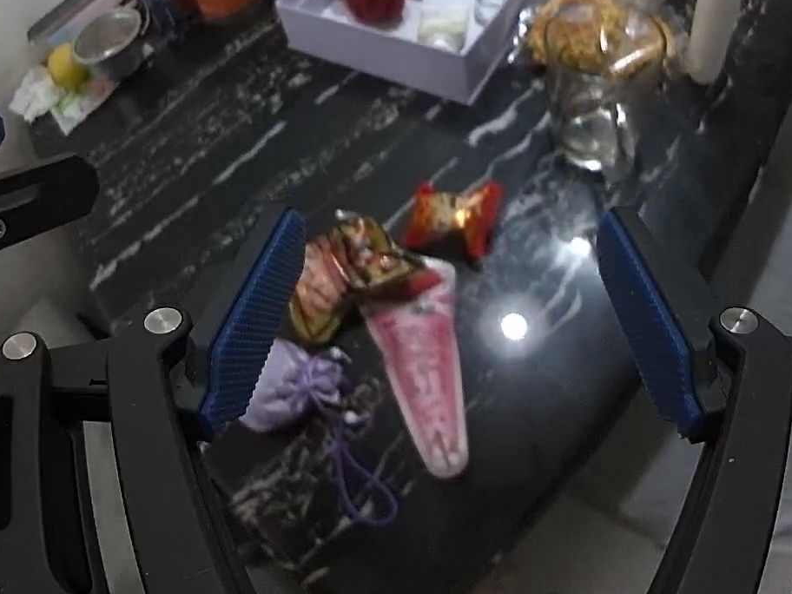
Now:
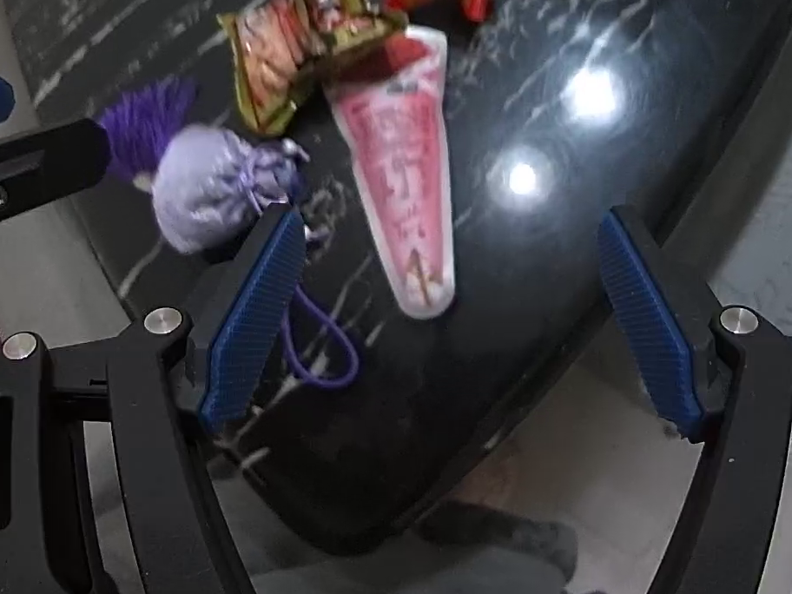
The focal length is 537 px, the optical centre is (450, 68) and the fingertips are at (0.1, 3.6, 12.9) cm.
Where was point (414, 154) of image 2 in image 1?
[434, 362]
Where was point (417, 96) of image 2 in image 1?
[434, 317]
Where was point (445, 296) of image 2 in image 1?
[462, 461]
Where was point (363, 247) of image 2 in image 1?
[397, 426]
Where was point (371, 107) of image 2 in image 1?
[398, 324]
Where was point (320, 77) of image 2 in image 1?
[357, 300]
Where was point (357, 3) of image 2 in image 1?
[384, 244]
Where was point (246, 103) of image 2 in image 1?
[298, 318]
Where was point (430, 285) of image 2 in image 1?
[450, 454]
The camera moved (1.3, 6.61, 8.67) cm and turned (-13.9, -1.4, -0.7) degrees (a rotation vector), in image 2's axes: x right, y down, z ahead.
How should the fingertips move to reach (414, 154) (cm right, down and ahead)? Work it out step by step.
Match in image 1: (434, 362)
Lens distortion: too large to triangulate
Depth ≈ 24.8 cm
Right of the camera = (x - centre x) × depth / focal length = (414 - 450) × 24.8 / 537 = -1.7 cm
Down from the camera = (y - centre y) × depth / focal length = (154 - 68) × 24.8 / 537 = 4.0 cm
From the fingertips = (right, down, depth) - fingertips = (-1.7, 4.0, 24.8) - (0.1, 3.6, 12.9) = (-1.8, 0.4, 11.9) cm
If I closed now, would that point be between the fingertips? no
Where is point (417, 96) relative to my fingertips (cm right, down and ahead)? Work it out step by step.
Match in image 1: (434, 317)
Lens distortion: too large to triangulate
Depth ≈ 26.8 cm
Right of the camera = (x - centre x) × depth / focal length = (417 - 450) × 26.8 / 537 = -1.6 cm
Down from the camera = (y - centre y) × depth / focal length = (96 - 68) × 26.8 / 537 = 1.4 cm
From the fingertips = (right, down, depth) - fingertips = (-1.6, 1.4, 26.8) - (0.1, 3.6, 12.9) = (-1.7, -2.2, 13.9) cm
If I closed now, would that point be between the fingertips? no
